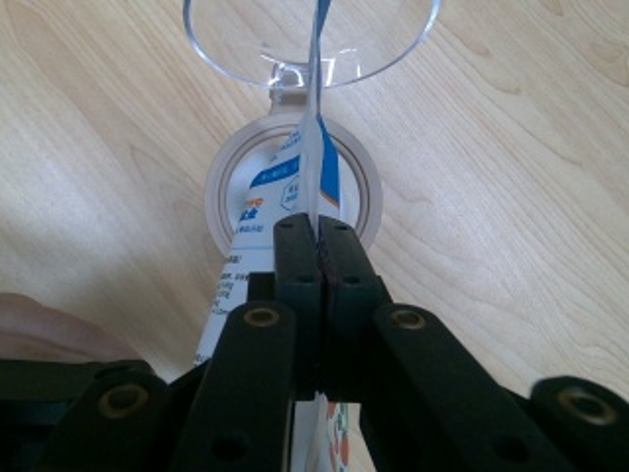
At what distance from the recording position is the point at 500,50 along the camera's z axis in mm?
299

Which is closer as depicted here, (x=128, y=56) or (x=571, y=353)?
(x=128, y=56)

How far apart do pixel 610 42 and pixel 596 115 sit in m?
0.05

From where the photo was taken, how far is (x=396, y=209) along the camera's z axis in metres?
0.29

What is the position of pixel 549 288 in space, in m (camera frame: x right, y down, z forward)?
(0.157, 0.035, 0.303)

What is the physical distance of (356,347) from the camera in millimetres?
84

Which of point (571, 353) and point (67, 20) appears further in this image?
point (571, 353)

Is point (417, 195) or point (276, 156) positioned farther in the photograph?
point (417, 195)

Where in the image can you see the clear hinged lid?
(223, 38)

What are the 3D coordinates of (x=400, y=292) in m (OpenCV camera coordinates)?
(0.056, 0.037, 0.290)

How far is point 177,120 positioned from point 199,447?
258 mm

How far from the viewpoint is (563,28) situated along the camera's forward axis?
0.30m

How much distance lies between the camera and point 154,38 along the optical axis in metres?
0.27

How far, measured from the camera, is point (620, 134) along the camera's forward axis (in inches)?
12.17

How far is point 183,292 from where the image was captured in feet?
0.89

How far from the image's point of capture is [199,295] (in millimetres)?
274

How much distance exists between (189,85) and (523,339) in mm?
280

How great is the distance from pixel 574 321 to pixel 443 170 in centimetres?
13.6
